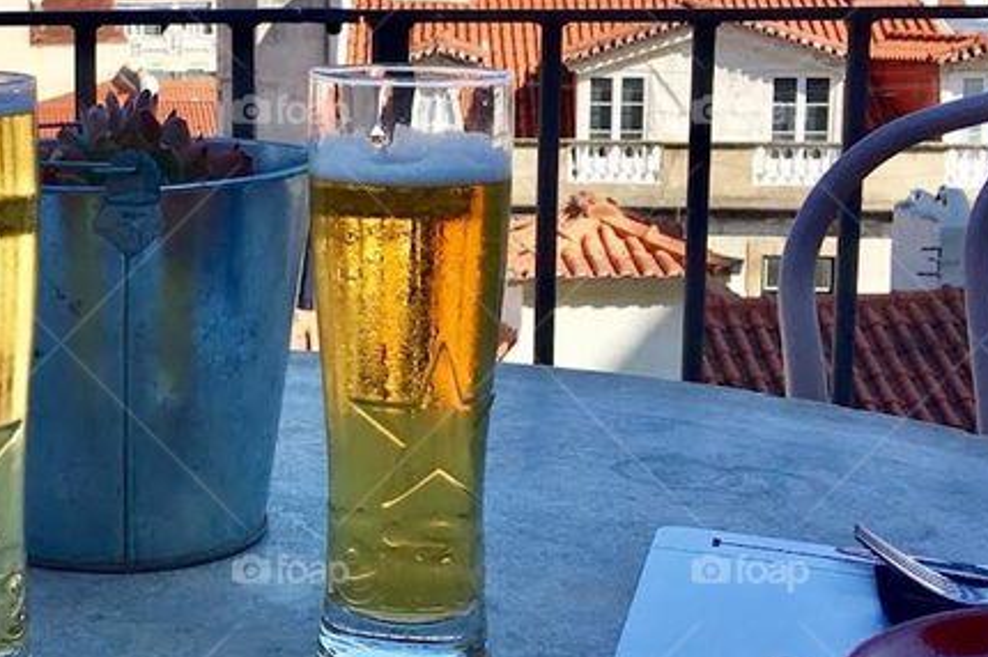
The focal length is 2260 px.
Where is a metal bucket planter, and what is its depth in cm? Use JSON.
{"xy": [159, 364], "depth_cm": 84.5}
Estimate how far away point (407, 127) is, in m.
0.779
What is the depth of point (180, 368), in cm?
84.8
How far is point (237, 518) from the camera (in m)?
0.875
